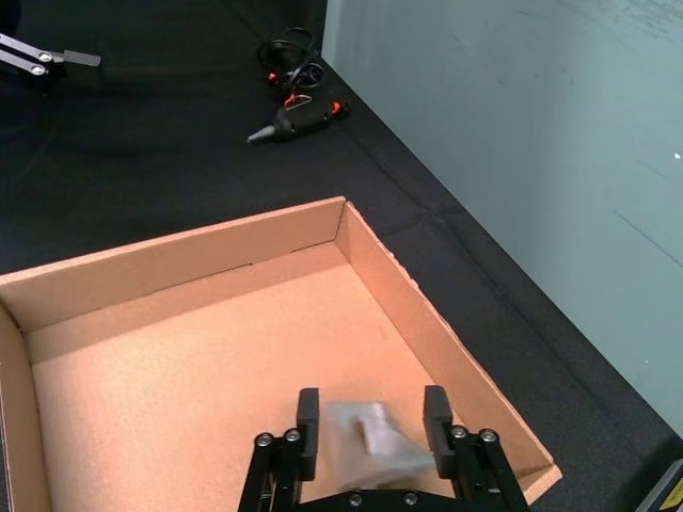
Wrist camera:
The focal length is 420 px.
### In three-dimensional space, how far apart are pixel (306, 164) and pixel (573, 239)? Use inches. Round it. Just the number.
17

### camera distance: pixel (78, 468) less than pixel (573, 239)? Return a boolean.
True

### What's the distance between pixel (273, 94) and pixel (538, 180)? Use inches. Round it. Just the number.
16

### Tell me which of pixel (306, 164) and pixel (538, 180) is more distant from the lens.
pixel (538, 180)

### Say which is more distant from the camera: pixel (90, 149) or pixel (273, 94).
pixel (273, 94)

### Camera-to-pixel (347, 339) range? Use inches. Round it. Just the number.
10

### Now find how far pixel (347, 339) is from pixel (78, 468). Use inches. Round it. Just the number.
6

